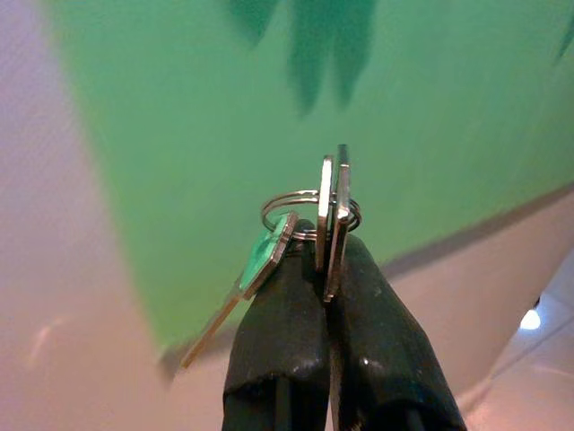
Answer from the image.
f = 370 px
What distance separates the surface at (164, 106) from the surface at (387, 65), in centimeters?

11.0 centimeters

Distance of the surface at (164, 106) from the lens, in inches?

5.4 inches

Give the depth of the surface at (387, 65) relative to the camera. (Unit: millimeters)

181 millimeters

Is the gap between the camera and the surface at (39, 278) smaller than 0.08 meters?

No

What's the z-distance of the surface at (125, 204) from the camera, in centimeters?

15.1 centimeters

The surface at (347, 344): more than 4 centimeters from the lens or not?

Yes

